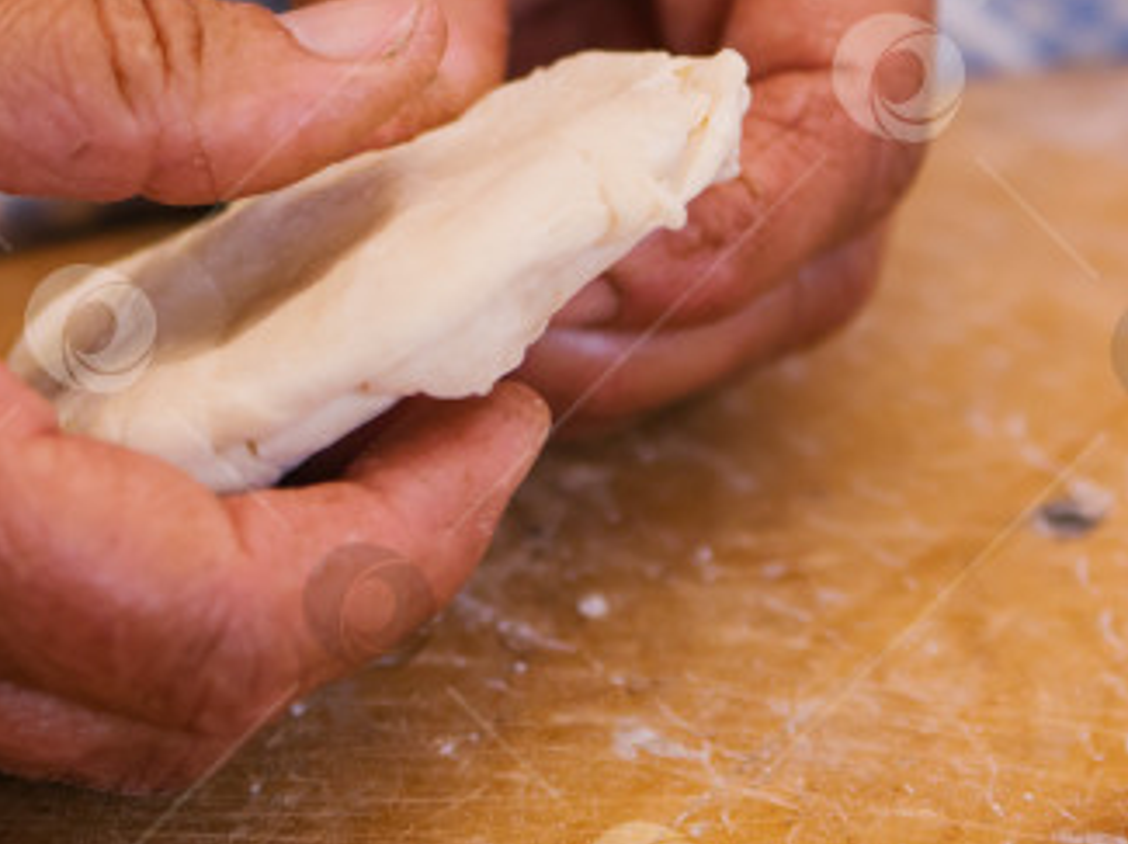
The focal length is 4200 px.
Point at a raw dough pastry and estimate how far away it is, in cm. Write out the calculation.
Position in the image: (383, 269)
Endpoints: (57, 415), (744, 102)
Apparent size = √((744 - 57)² + (415 - 102)²) = 755 px
Physical size ≈ 8.3 cm
Depth = focal length · physical size / apparent size = 4200 · 8.3 / 755 = 46.2 cm
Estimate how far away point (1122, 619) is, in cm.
50.1
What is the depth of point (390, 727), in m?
0.483
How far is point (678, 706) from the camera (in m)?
0.485
